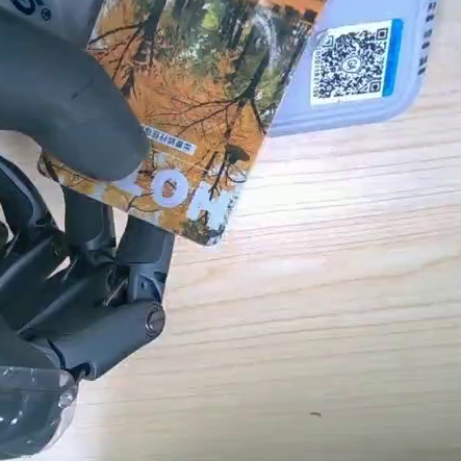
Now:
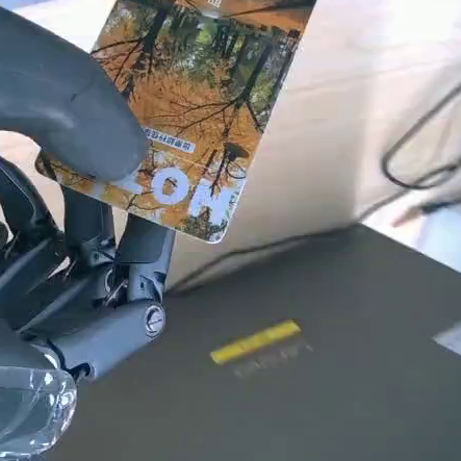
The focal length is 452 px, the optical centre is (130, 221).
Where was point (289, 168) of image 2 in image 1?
out of view
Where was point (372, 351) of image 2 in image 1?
out of view
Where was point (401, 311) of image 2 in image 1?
out of view
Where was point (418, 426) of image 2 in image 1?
out of view
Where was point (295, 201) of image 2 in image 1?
out of view
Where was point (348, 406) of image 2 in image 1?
out of view
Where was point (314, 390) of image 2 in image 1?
out of view
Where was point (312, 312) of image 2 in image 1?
out of view
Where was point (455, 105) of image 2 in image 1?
out of view
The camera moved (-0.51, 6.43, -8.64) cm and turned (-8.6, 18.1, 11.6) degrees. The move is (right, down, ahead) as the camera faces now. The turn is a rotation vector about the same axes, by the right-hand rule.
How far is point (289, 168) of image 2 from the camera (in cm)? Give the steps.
Match in image 1: out of view, so can't triangulate
Estimated depth ≈ 40.0 cm
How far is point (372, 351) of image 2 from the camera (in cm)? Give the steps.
Match in image 1: out of view, so can't triangulate
Estimated depth ≈ 31.5 cm
